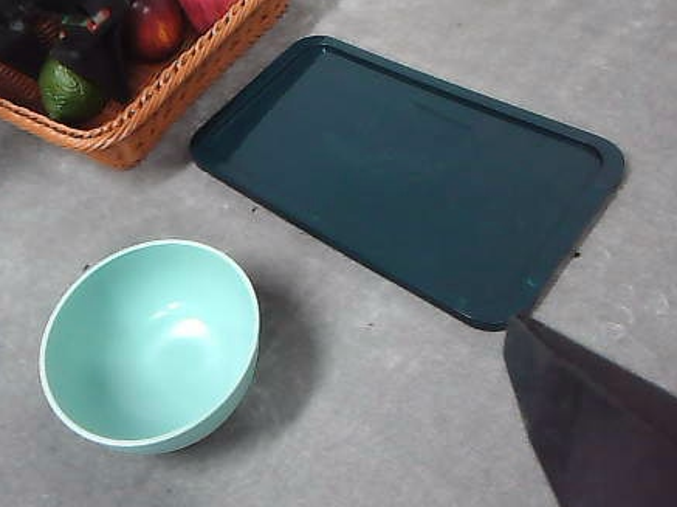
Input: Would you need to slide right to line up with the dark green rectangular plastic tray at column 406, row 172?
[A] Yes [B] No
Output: A
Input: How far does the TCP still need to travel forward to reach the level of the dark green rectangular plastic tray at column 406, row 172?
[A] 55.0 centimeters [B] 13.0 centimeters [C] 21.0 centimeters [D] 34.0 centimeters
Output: D
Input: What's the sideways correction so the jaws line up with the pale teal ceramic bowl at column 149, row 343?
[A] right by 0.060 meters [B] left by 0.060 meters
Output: B
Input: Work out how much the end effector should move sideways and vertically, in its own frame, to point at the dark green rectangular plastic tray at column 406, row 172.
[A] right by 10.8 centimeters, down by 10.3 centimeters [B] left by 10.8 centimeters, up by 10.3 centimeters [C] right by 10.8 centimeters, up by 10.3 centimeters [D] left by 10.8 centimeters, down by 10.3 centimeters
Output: A
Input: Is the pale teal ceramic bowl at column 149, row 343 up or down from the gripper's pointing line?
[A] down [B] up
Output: A
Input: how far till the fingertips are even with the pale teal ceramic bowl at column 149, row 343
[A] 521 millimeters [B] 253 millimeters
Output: B
